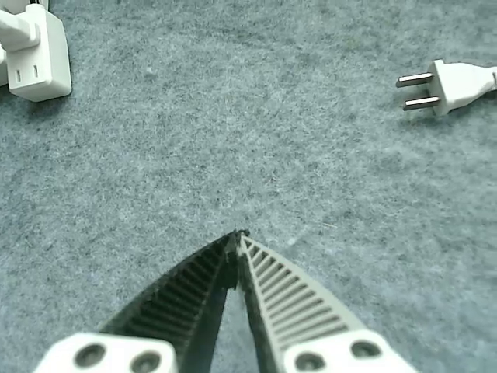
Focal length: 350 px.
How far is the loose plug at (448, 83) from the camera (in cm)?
15.5
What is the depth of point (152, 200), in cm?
18.6
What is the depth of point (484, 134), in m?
0.16
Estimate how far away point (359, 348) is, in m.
0.08
